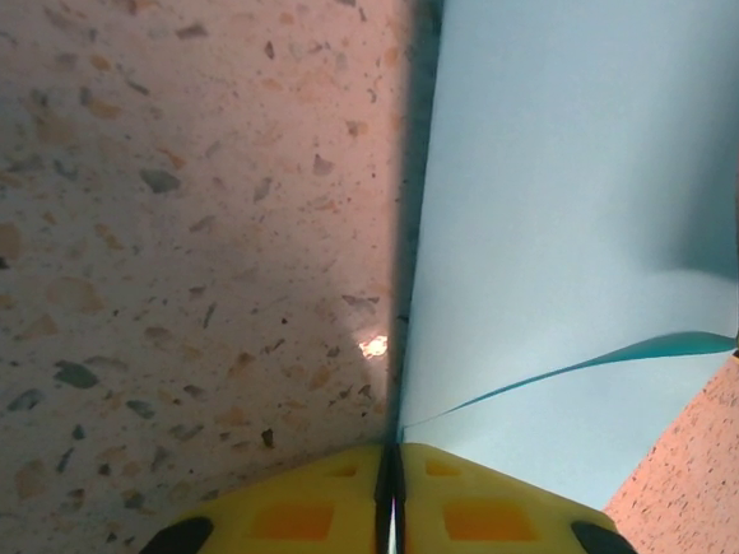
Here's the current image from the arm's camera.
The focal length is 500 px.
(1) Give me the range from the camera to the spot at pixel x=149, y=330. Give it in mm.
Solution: Around 66 mm
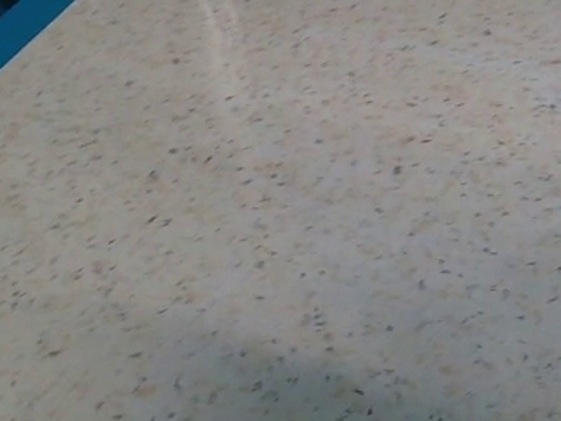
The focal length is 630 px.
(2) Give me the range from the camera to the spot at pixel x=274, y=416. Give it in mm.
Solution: Around 196 mm
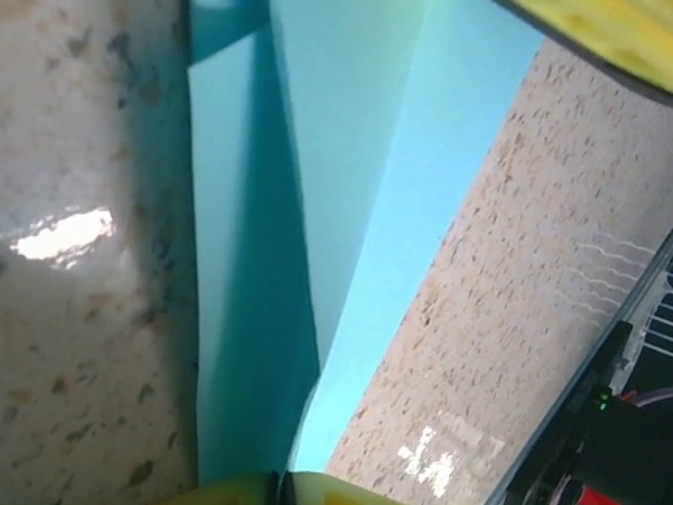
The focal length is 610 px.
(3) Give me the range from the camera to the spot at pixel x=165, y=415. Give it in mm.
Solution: Around 71 mm
